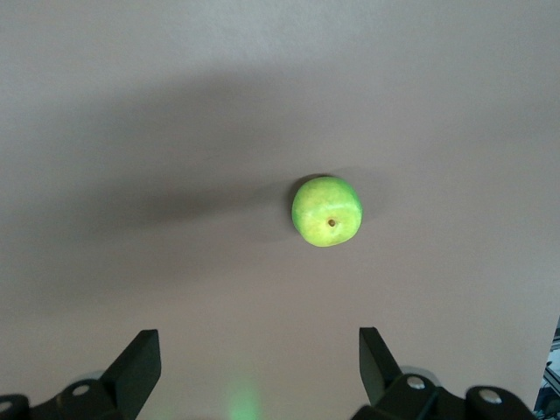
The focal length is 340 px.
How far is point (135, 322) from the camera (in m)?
0.492
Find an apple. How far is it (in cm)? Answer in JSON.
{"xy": [326, 212], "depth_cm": 37.8}
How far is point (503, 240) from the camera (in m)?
0.498
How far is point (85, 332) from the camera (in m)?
0.489
